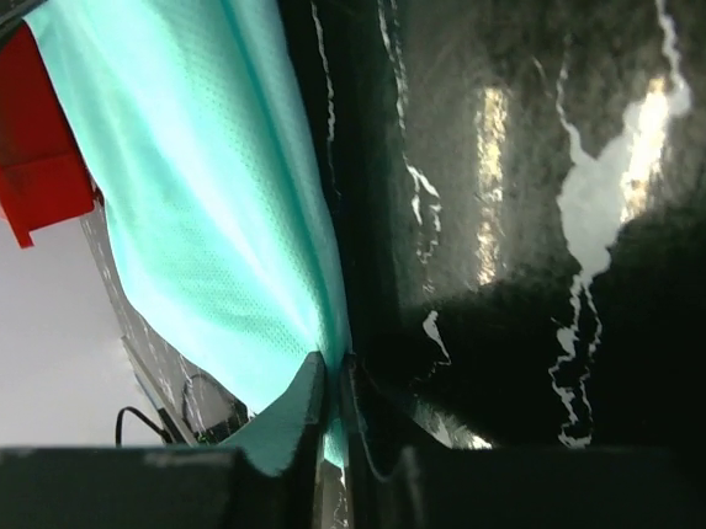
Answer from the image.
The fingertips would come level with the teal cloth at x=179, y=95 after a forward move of 5.9 cm.
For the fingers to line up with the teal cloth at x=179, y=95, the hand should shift 4.6 cm left.
